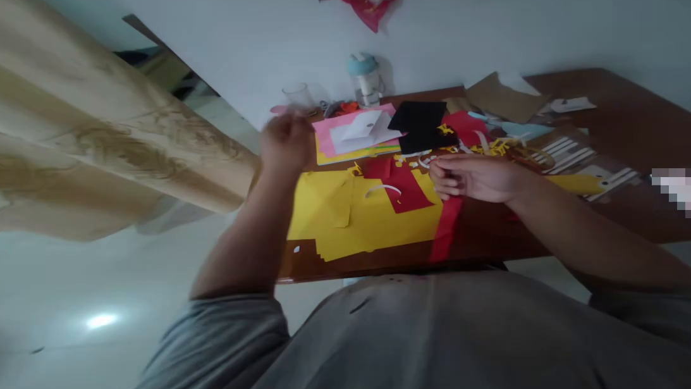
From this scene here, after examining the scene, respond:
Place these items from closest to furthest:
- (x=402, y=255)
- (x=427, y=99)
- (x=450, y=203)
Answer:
(x=450, y=203) → (x=402, y=255) → (x=427, y=99)

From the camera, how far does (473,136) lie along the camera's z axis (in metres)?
0.459

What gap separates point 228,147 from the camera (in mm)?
934

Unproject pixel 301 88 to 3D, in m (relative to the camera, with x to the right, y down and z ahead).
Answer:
(-0.136, -0.442, 0.639)

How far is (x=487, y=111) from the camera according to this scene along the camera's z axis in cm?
53.5

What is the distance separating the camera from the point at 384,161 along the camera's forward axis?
0.537 metres

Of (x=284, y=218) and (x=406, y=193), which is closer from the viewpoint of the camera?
(x=284, y=218)

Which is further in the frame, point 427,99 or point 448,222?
point 427,99

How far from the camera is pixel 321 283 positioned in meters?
0.423

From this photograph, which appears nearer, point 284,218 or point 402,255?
point 284,218

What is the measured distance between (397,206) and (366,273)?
0.199 m

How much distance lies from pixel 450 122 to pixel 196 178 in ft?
3.817

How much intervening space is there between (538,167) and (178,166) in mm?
1346

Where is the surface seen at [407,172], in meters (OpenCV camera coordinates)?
(0.162, -0.075, 0.498)

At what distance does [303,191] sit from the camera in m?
0.545

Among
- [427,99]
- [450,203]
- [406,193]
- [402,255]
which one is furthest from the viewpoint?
[427,99]

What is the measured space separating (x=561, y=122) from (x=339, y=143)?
2.080ft

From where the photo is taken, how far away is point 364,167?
1.779 ft

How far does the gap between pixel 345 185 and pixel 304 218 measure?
0.145 meters

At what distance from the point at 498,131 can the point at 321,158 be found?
1.687 ft

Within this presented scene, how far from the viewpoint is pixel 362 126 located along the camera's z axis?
0.595 m

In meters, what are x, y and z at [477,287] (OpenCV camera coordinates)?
(0.167, 0.157, 0.235)

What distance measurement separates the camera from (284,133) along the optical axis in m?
0.291
